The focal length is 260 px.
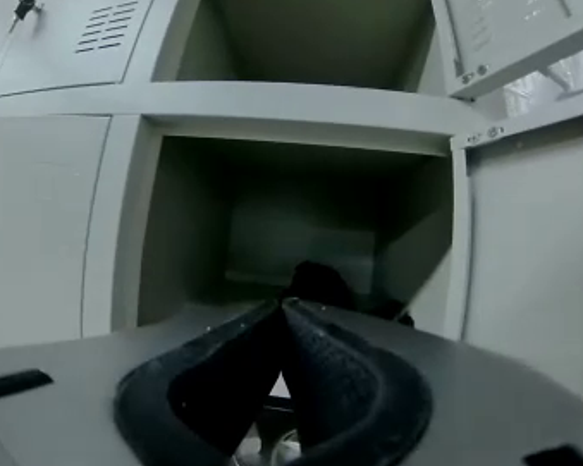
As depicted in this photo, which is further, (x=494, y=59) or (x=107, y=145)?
(x=107, y=145)

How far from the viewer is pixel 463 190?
0.16 meters

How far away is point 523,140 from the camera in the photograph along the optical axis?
0.12 meters

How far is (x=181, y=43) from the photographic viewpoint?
0.625 feet

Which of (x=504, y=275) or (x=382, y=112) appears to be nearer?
(x=504, y=275)

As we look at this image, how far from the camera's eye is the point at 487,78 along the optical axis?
0.13 metres

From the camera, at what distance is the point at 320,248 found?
0.58m

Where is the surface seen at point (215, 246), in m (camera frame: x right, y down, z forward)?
(-0.145, 0.029, 0.496)

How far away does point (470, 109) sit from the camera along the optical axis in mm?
160

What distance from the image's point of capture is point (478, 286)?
0.16 meters

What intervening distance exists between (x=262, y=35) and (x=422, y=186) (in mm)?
327

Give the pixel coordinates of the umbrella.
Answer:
(327, 286)

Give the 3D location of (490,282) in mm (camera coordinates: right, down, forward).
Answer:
(130, 38, 151)

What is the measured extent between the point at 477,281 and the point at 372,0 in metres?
0.34

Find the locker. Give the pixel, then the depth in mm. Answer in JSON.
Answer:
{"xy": [313, 105], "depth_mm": 168}

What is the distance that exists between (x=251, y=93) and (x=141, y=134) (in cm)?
9.7

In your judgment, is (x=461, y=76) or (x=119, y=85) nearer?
(x=461, y=76)

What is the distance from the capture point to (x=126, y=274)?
7.48 inches

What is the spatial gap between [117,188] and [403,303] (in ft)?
1.28
